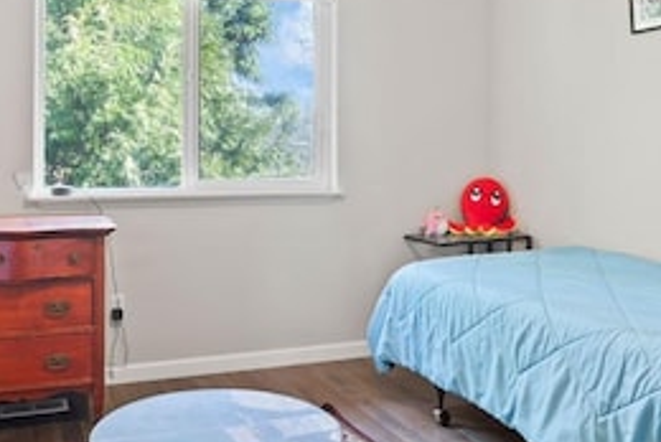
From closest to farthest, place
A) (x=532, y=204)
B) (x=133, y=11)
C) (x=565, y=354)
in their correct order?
(x=565, y=354), (x=133, y=11), (x=532, y=204)

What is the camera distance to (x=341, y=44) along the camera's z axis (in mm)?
3883

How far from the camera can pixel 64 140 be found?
3.40m

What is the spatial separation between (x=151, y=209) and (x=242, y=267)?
0.55 metres

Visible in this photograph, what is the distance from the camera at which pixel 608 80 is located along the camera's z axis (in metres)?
3.60

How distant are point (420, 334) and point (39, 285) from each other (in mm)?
1491

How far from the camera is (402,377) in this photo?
3.70 meters

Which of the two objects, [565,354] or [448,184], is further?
[448,184]

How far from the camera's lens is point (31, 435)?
9.44ft

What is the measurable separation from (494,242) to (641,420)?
202 cm

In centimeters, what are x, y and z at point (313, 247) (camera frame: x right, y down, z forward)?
(-10, 13, 390)

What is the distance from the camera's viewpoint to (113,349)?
3481 millimetres

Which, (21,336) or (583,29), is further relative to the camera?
(583,29)

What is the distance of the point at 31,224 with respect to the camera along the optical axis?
9.47ft

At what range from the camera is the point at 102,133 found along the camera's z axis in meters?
3.47

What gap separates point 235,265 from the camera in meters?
3.72

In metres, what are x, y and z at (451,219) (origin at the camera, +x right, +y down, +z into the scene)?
(0.64, -0.02, 4.21)

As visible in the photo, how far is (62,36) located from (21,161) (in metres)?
0.61

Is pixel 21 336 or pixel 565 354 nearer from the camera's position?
pixel 565 354

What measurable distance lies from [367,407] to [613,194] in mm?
1509

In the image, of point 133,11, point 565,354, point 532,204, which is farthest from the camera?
point 532,204

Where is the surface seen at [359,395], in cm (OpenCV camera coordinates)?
(11, 77, 343)

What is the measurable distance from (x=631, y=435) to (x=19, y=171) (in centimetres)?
259
